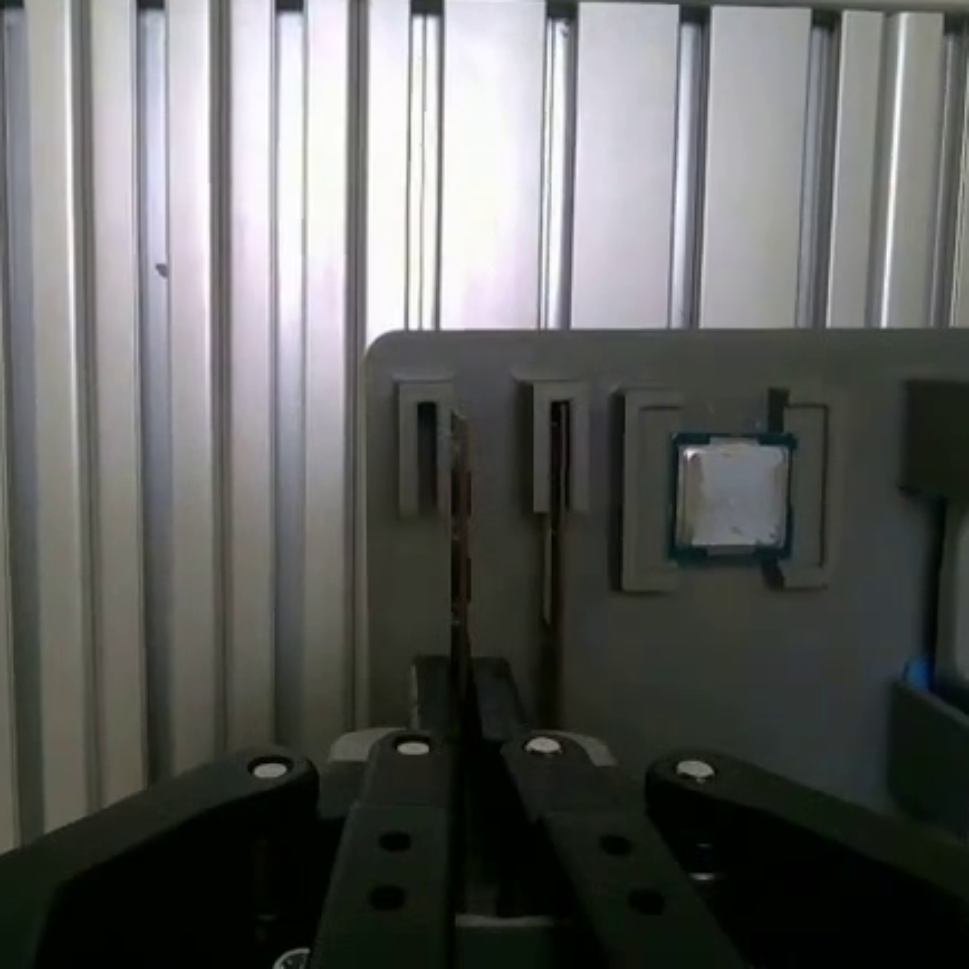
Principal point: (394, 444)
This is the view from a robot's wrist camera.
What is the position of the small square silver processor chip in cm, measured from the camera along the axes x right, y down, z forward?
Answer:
(9.5, 1.0, 24.6)
